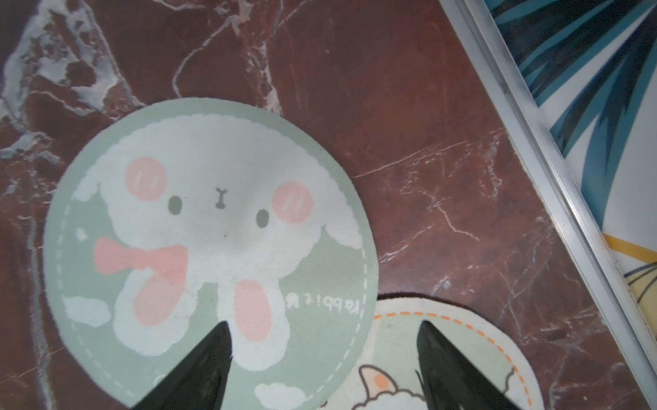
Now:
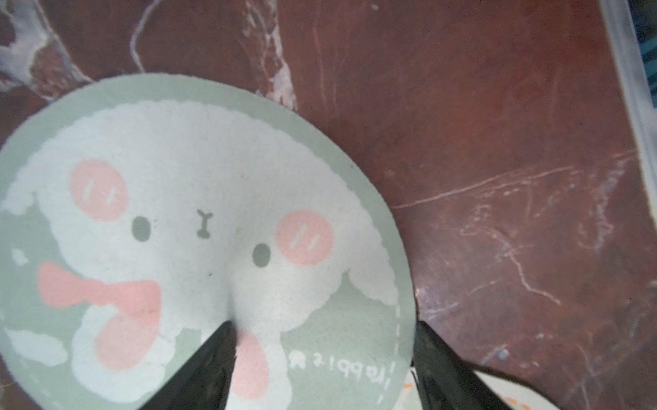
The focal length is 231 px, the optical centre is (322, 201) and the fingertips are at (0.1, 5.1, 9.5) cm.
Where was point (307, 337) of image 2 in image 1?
[299, 280]
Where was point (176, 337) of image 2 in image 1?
[198, 291]
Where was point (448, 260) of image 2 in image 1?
[395, 213]
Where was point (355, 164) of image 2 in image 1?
[323, 148]
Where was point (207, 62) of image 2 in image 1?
[223, 89]
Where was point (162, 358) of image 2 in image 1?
[187, 311]
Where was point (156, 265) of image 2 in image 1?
[185, 232]
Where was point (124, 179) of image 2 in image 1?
[164, 169]
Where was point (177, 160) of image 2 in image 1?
[202, 153]
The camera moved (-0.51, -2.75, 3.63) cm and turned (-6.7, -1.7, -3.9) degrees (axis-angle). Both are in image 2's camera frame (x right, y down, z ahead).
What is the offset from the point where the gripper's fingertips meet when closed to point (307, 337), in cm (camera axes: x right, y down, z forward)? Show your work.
In image 1: (299, 280)
Lens distortion: small
Without the rotation = (299, 280) rotated by (6.7, 1.7, 3.9) degrees = (302, 249)
Disparity in y = 249 - 337 = -88 px
Pixels from centre = 249 - 201 = 48 px
Depth = (focal length * move down - pixels from centre * move ahead) / disparity = (231 * (-2.75) - 48 * 3.63) / (-88) = (-635.25 - 174.24) / (-88) = -809.49 / (-88) = 9.2 cm
Right of the camera: about -0.6 cm
Down from the camera: about 5.1 cm
From the fingertips = (right, down, depth) - fingertips = (-0.6, 5.1, 9.2) - (0.1, 5.1, 9.5) = (-0.7, 0.0, -0.3) cm
Is that point where the fingertips would close? yes
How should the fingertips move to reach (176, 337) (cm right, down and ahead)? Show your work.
In image 1: (198, 291)
Lens distortion: small
Without the rotation = (198, 291) rotated by (6.7, 1.7, 3.9) degrees = (206, 252)
Disparity in y = 252 - 337 = -85 px
Pixels from centre = 252 - 201 = 51 px
Depth = (focal length * move down - pixels from centre * move ahead) / disparity = (231 * (-2.75) - 51 * 3.63) / (-85) = (-635.25 - 185.13) / (-85) = -820.38 / (-85) = 9.7 cm
Right of the camera: about -6.1 cm
Down from the camera: about 5.3 cm
From the fingertips = (right, down, depth) - fingertips = (-6.1, 5.3, 9.7) - (0.1, 5.1, 9.5) = (-6.2, 0.2, 0.2) cm
Is that point where the fingertips would close? no
